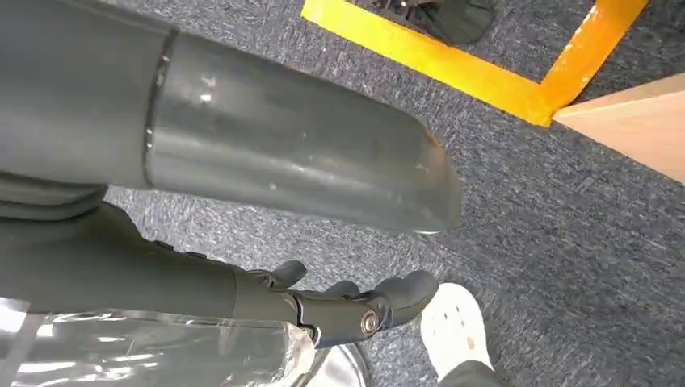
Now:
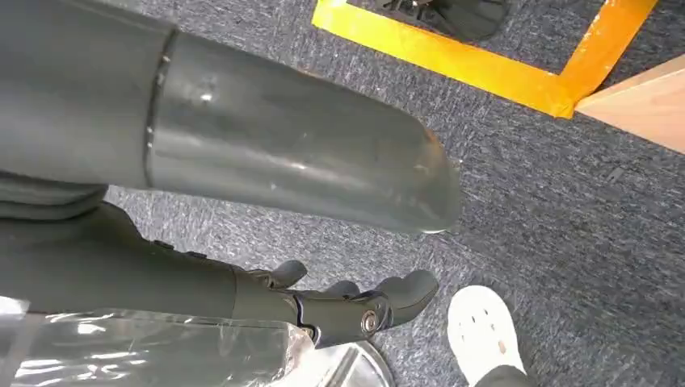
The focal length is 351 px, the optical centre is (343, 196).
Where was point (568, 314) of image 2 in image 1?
[534, 313]
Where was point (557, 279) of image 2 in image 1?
[527, 280]
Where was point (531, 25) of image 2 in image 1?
[515, 33]
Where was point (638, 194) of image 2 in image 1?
[606, 203]
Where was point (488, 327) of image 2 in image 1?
[458, 323]
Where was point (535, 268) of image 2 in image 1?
[506, 269]
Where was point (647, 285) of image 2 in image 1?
[608, 289]
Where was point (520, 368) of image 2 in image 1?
[487, 363]
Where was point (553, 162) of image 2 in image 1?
[529, 168]
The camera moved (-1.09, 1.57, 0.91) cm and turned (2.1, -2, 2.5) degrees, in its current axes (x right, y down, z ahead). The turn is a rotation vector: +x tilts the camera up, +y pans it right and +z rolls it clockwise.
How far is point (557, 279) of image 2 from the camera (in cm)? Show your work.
Match in image 1: (527, 280)
Lens distortion: small
With the camera's turn undone = (527, 280) rotated by (-2.1, 2, -2.5) degrees = (549, 287)
Shift in x = 549 − 557 = -8 px, too small to triangulate
Depth ≈ 60.2 cm
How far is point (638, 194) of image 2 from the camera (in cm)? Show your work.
Match in image 1: (606, 203)
Lens distortion: small
With the camera's turn undone = (606, 203) rotated by (-2.1, 2, -2.5) degrees = (626, 204)
Shift in x = 626 − 638 = -12 px
Pixels from centre = 626 − 343 = 283 px
Depth = (focal length × move right − pixels from centre × move ahead) / shift = (351 × (-1.09) − 283 × 0.91) / (-12) = (-382.59 − 257.53) / (-12) = -640.12 / (-12) = 53.3 cm
